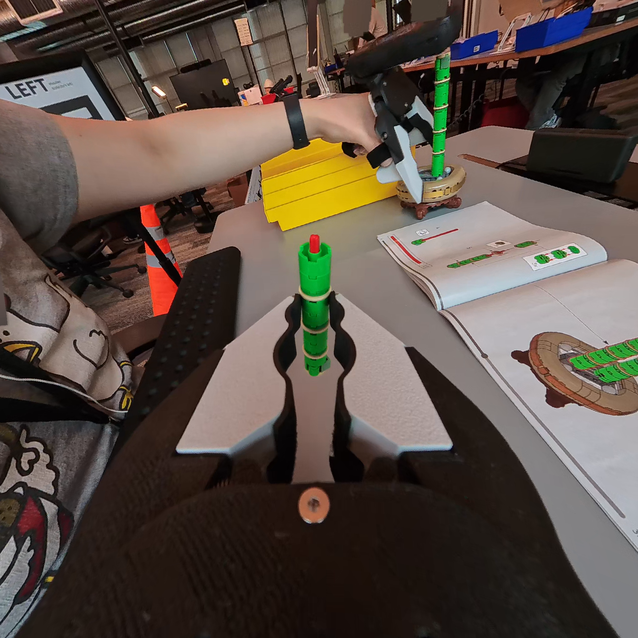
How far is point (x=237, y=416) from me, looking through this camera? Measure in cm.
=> That's 7.1 cm.
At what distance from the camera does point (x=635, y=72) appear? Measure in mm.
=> Around 1883 mm.
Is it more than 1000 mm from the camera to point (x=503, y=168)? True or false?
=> False
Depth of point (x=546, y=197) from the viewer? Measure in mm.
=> Close to 383 mm.
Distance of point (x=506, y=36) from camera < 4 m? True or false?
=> True
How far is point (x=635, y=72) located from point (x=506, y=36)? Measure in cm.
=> Approximately 98.4 cm.
